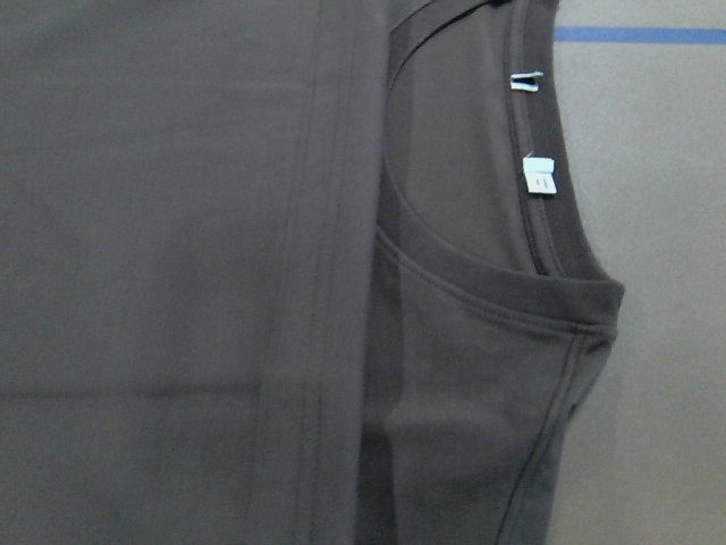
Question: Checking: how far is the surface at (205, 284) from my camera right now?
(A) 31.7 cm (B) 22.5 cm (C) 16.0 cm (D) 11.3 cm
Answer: (B)

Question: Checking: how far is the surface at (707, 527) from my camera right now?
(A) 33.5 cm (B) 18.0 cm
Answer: (B)

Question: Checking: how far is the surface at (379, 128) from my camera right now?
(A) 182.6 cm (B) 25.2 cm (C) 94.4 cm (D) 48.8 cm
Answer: (B)

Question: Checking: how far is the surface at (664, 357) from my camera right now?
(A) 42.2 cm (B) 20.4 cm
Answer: (B)

